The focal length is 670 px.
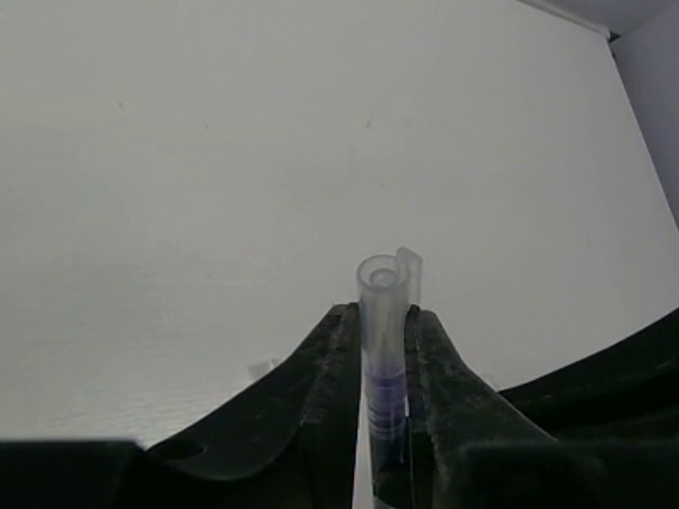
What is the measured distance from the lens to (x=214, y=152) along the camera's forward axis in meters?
0.411

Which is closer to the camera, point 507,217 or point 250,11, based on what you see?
point 250,11

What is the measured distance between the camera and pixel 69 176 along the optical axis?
0.353 metres

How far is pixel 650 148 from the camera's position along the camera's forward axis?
836 millimetres

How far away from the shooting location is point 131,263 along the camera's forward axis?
13.97 inches

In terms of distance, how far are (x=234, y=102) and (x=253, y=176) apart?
0.052m

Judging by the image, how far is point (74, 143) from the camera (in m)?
0.362

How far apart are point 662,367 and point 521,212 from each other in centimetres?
42.8

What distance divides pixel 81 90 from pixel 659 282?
579 mm

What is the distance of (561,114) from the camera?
688mm

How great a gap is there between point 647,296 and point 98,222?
53.4 cm

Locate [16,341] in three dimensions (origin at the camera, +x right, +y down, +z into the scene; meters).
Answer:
(-0.142, 0.038, 0.311)

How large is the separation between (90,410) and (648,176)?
67.5 cm

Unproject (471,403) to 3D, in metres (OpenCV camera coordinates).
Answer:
(0.018, 0.020, 0.089)

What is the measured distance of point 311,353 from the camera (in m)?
0.113

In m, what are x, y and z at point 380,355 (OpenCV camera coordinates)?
(0.010, 0.023, 0.156)

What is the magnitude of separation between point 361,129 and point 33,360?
0.902ft

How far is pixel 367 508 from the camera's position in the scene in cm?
38.2

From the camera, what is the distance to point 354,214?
0.460 m

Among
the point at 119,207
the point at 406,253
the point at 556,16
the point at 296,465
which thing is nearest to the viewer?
the point at 296,465

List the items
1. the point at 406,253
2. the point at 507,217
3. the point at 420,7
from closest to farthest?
1. the point at 406,253
2. the point at 507,217
3. the point at 420,7

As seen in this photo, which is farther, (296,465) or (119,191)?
(119,191)

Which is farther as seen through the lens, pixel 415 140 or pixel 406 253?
pixel 415 140
